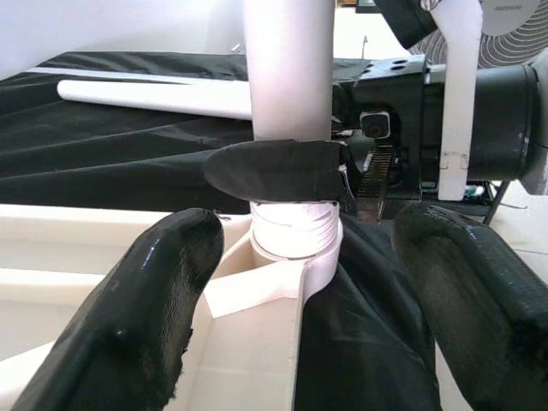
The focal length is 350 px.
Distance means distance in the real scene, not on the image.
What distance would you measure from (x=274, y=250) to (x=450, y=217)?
0.110 metres

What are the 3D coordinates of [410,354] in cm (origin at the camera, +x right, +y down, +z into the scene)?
(6.5, 7.5, 17.5)

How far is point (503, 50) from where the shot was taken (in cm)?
41.5

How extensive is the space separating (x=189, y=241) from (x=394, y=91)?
0.095 m

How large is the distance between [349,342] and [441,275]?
11.7 cm

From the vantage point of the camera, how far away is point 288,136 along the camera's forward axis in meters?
0.142

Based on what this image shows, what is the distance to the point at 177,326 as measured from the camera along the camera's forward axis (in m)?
0.069

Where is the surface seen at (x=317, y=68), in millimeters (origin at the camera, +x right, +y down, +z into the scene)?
(13, -54, 129)

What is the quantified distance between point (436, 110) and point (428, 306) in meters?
0.077

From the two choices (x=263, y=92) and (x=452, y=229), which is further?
(x=263, y=92)

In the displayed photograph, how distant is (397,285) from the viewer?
20.5 cm

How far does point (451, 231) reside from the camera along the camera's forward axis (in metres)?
0.072

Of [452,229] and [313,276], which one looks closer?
[452,229]

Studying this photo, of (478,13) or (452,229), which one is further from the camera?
(478,13)

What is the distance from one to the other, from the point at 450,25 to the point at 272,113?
69 mm

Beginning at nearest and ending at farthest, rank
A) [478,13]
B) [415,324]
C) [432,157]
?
[478,13] < [432,157] < [415,324]

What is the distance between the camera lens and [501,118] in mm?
121

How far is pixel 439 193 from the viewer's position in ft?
0.449

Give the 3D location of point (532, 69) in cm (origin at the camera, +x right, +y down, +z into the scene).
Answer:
(8.9, -5.0, 12.1)

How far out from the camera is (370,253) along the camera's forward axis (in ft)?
0.736

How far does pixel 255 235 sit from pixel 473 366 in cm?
12.9

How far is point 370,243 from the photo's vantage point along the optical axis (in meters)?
0.232

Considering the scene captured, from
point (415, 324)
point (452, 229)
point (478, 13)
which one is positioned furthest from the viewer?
point (415, 324)
